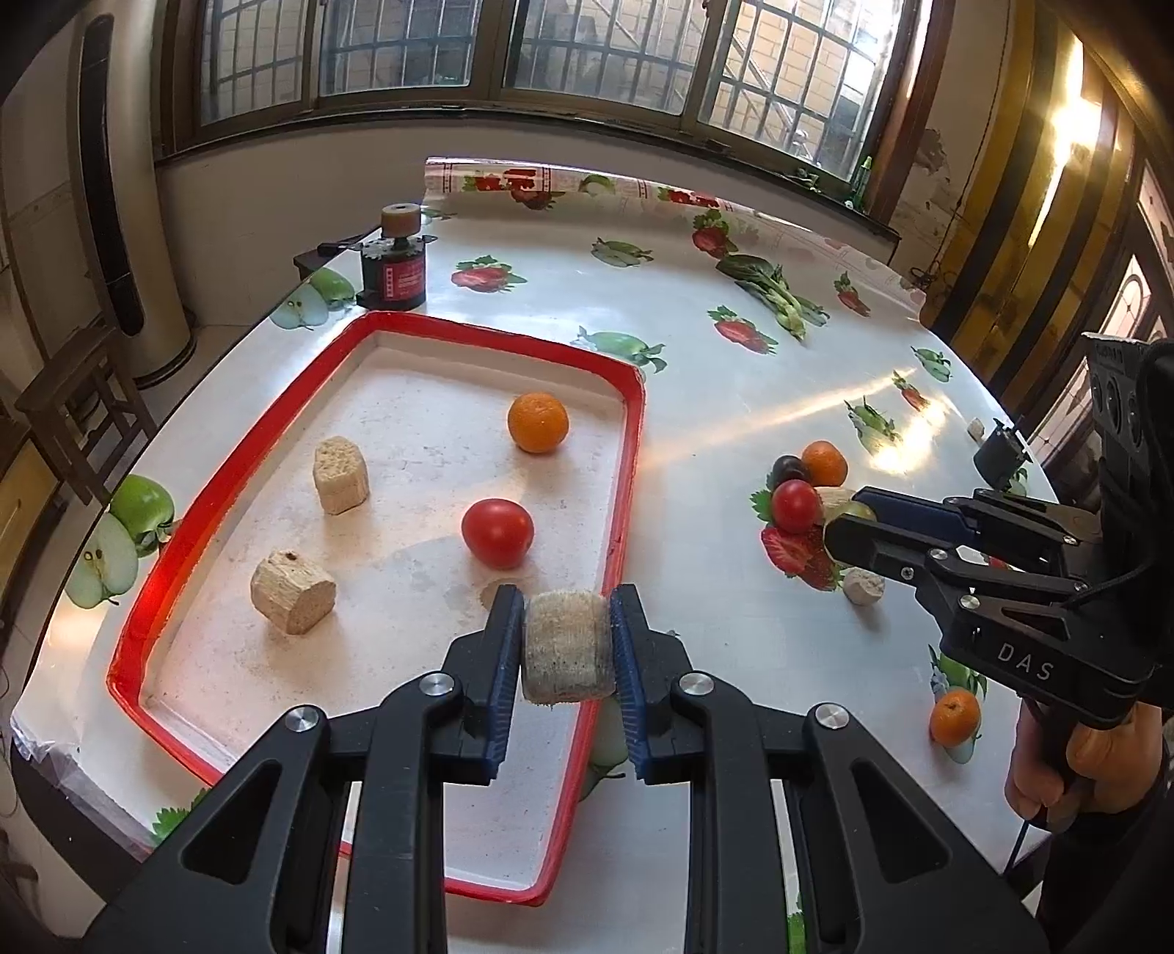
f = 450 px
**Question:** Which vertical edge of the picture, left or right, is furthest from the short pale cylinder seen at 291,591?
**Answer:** right

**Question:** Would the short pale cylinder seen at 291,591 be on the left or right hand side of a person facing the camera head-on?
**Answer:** right

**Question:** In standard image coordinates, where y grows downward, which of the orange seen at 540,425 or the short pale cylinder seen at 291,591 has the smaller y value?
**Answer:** the orange

